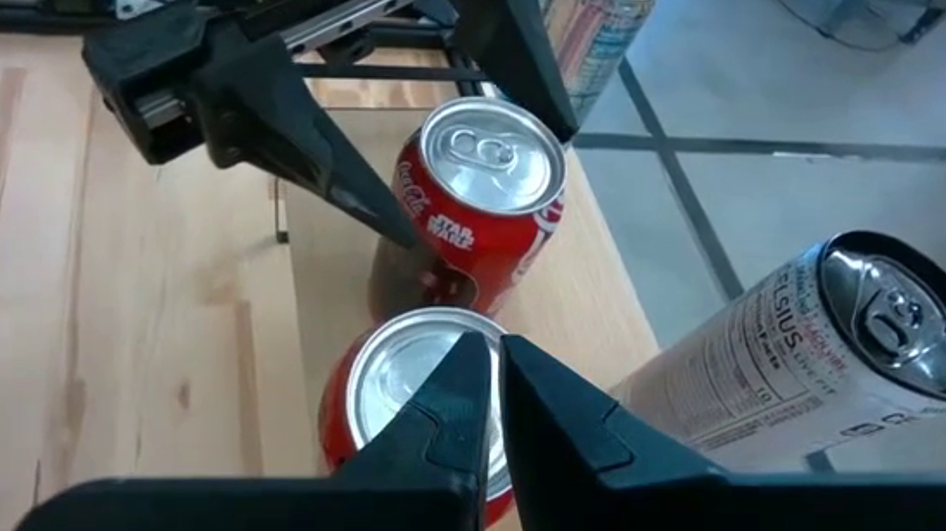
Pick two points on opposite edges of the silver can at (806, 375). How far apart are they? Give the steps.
Real size: about 5.2 cm
Endpoints: (760, 283), (840, 442)
Size in the image = sqrt((840 - 760)^2 + (442 - 283)^2) = 178 px
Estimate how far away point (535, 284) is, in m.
0.33
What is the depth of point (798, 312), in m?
0.16
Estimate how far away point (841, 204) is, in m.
2.04
